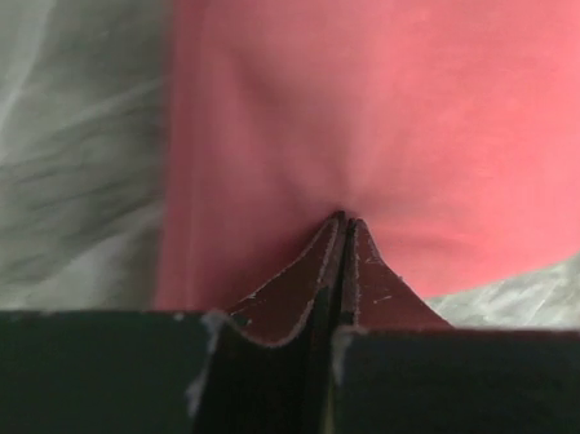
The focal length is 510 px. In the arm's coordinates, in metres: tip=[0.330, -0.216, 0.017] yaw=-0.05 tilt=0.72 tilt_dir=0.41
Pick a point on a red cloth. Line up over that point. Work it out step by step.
Red cloth: pixel (445, 48)
Spot straight below the gripper: (344, 225)
Error right in the picture ≈ 0.033 m
Error up in the picture ≈ 0.048 m
Picture right, in the arm's axes = (cos(yaw), sin(yaw)) = (cos(-0.05), sin(-0.05)) = (0.999, -0.050)
Picture up, in the arm's axes = (-sin(yaw), cos(yaw)) = (0.050, 0.999)
Move = error right × picture right + error up × picture up = 0.033 × (0.999, -0.050) + 0.048 × (0.050, 0.999) = (0.035, 0.046) m
Goal = tip + move = (0.330, -0.216) + (0.035, 0.046) = (0.365, -0.170) m
Length of the move = √(0.035² + 0.046²) = 0.058 m
Lined up already (within 0.02 m)? 0.058 ≥ 0.02, so no
